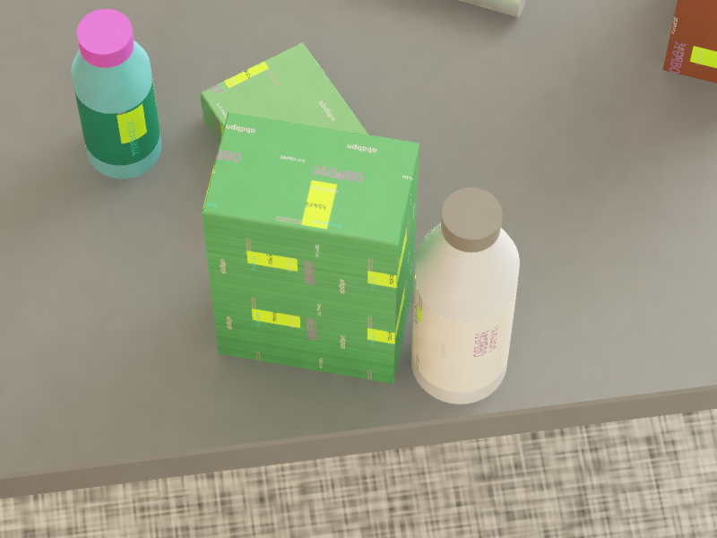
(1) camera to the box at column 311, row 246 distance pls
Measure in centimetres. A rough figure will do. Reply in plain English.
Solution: The distance between the lens and the box at column 311, row 246 is 113 cm.
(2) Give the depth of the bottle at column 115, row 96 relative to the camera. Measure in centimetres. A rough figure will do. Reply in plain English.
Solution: From where the picture was taken, the bottle at column 115, row 96 is about 124 cm away.
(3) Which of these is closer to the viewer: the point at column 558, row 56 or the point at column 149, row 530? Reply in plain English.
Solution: Checking the point at column 558, row 56 against the point at column 149, row 530, the one with less depth is the point at column 558, row 56.
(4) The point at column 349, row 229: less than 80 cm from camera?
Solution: No
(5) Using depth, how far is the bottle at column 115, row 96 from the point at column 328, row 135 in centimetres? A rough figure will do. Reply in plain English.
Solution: The vector from the bottle at column 115, row 96 to the point at column 328, row 135 has a length of 16 cm.
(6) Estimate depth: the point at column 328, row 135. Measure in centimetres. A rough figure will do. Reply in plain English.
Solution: From where the picture was taken, the point at column 328, row 135 is about 114 cm away.
